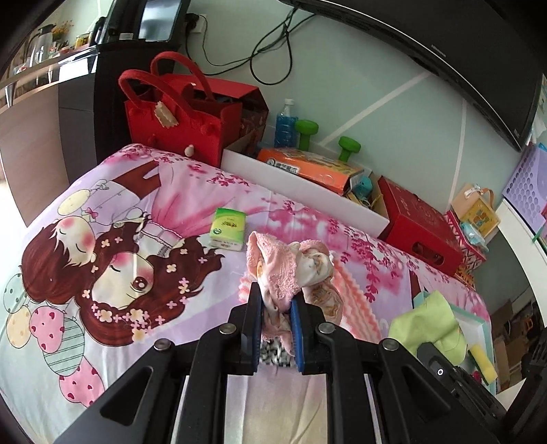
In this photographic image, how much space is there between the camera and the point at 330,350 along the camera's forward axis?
0.212 ft

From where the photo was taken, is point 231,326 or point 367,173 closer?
point 231,326

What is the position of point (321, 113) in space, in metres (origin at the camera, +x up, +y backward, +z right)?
(0.360, -0.618, 0.158)

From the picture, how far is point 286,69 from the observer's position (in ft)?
1.820

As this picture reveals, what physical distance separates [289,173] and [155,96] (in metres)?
0.409

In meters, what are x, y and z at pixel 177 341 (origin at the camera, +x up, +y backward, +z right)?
(-0.122, -0.178, -0.100)

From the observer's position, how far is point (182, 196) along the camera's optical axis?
0.340 meters

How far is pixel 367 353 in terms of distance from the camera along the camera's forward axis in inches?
2.58

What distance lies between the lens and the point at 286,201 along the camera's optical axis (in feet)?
1.391

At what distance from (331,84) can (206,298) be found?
67.5cm

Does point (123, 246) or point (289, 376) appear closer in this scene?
point (289, 376)

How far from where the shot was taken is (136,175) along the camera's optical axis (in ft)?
1.077

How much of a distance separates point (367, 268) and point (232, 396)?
30.1 centimetres

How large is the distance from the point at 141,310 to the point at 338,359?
8.60 inches

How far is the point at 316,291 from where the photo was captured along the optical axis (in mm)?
115

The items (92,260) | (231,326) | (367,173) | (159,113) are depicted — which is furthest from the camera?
(367,173)

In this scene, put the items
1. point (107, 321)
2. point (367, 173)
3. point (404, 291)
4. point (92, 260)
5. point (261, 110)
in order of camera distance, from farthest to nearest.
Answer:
point (367, 173) > point (261, 110) > point (404, 291) > point (92, 260) > point (107, 321)

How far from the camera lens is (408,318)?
5.91 inches

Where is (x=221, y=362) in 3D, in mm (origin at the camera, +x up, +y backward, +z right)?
(-47, -58, -18)

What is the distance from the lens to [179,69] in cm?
57.6

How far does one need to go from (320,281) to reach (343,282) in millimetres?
157

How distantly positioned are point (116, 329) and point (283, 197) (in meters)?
0.373

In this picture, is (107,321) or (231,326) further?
(107,321)
